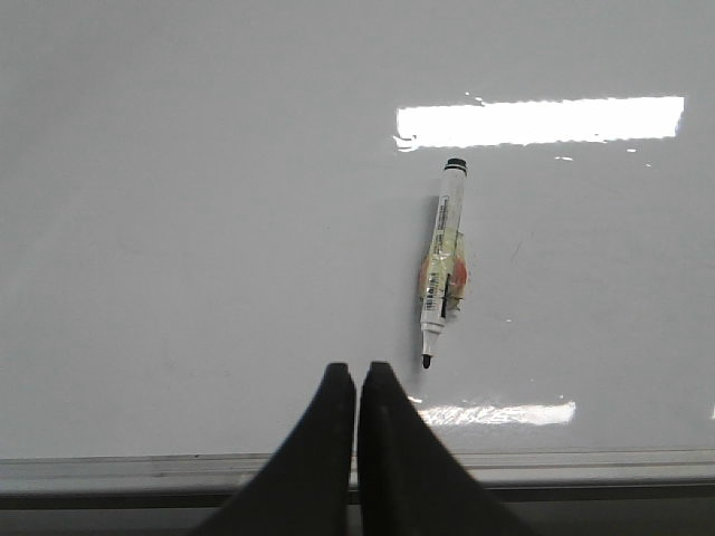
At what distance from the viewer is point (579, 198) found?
38.4cm

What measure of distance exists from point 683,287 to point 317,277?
239 millimetres

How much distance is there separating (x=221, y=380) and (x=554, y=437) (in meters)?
0.202

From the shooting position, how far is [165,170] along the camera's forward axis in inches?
15.14

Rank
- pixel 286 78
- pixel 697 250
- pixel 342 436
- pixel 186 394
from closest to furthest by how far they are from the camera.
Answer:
1. pixel 342 436
2. pixel 186 394
3. pixel 697 250
4. pixel 286 78

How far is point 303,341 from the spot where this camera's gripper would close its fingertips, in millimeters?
232

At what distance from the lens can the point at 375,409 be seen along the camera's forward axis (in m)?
0.093

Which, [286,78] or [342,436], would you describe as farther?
[286,78]

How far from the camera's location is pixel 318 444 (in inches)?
3.21

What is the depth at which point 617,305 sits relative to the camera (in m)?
0.358

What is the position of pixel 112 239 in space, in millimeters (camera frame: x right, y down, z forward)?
(-162, -4, 365)

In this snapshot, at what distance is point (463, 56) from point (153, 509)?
371mm

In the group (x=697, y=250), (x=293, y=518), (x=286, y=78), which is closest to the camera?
(x=293, y=518)

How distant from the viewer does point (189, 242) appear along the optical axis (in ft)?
1.199

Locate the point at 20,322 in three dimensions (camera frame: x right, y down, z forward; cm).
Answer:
(-20.8, 4.7, 34.4)

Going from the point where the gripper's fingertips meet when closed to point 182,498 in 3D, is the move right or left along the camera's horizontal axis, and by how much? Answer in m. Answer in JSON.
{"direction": "left", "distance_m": 0.098}

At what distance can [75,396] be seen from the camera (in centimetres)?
32.9

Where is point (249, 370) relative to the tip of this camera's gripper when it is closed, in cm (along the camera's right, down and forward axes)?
(-6.6, 4.3, 22.1)

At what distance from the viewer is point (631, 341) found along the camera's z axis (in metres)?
0.350

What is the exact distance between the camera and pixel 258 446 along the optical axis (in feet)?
1.057

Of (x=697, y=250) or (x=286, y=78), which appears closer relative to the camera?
(x=697, y=250)

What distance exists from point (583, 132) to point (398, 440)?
1.227 ft

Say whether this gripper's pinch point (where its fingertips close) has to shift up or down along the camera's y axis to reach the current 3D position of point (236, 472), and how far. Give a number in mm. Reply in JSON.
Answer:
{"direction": "down", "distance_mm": 96}

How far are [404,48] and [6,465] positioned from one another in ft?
1.246

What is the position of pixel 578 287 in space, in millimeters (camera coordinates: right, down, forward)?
(144, 27, 361)

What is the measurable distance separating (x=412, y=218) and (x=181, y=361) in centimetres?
17.5
